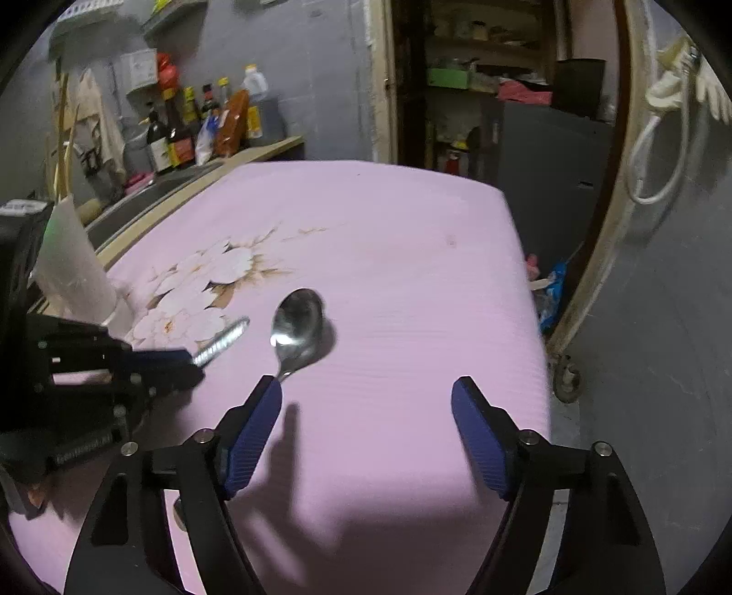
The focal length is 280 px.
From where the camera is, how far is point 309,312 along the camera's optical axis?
15.0 centimetres

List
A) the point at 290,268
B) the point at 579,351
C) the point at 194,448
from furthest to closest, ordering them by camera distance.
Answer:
the point at 579,351 > the point at 290,268 > the point at 194,448

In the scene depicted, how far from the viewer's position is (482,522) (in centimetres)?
8.5

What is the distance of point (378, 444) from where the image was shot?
0.118 m

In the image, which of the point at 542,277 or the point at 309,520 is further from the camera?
the point at 542,277

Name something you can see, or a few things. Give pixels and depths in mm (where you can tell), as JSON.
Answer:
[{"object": "cup", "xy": [75, 270]}, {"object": "pink flowered cloth", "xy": [389, 228], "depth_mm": 253}]

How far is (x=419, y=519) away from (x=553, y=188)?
45.74 inches

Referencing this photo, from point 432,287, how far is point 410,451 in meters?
0.114

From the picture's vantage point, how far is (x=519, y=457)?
65mm

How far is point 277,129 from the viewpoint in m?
0.629

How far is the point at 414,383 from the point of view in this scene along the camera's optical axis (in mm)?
140

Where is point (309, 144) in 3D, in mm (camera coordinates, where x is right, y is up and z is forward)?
(-151, 460, 699)

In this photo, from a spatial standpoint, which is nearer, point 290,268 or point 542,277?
point 290,268

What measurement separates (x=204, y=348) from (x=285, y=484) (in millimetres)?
108

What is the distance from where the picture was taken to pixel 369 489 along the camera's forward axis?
0.103 meters

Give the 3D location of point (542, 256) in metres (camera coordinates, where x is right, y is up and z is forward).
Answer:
(0.778, 0.216, 1.031)

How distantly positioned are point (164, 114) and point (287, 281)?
86.9 centimetres

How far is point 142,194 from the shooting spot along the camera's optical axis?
1.958ft
